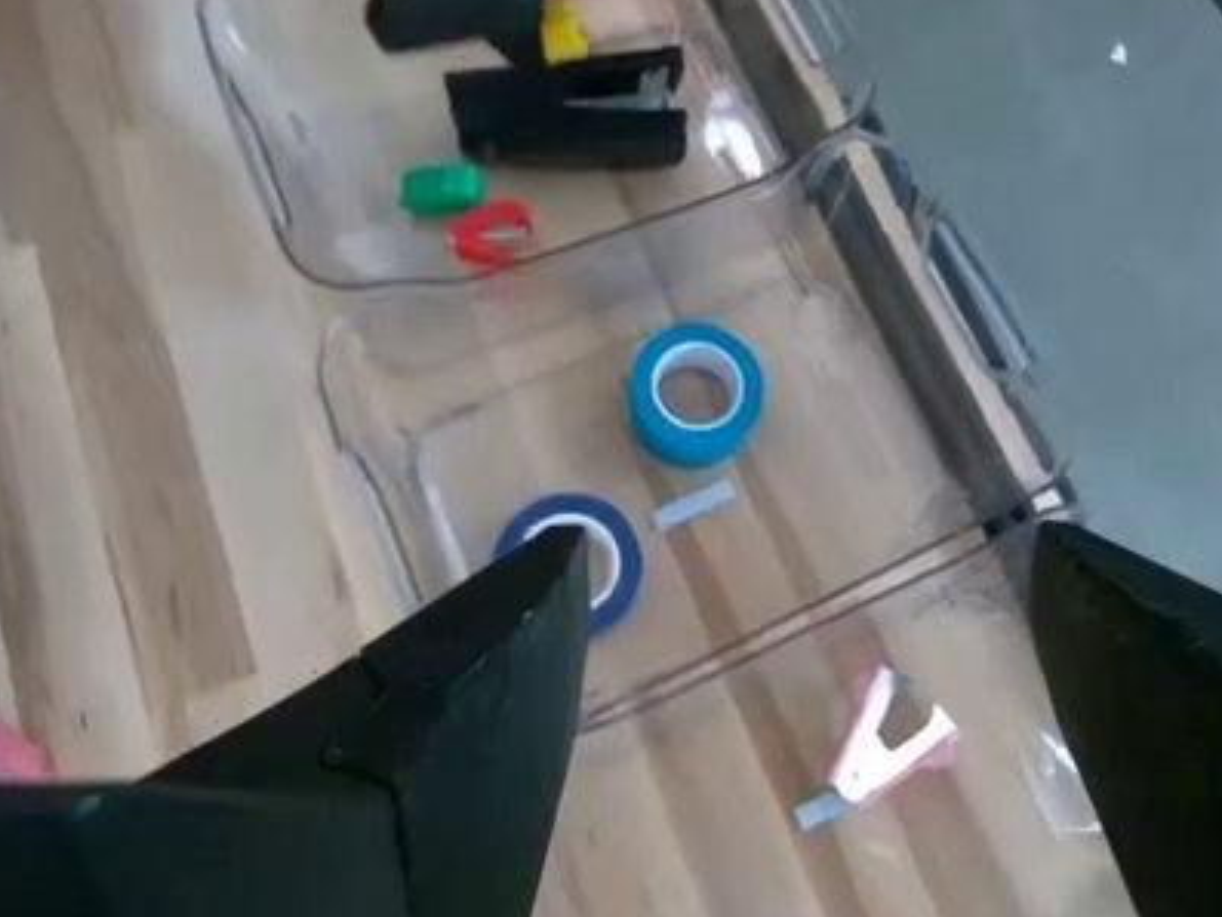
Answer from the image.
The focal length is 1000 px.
(1) Which direction should the pink stapler remover at <881, 740> be nudged, left or right, to bring it sideways toward the black stapler at <574, 115> in the picture?
Solution: Left.
(2) If things can only be pushed rightward in the camera's view, which of the pink stapler remover at <881, 740> or the black stapler at <574, 115> should be pushed to widen the gap between them?
Solution: The pink stapler remover.
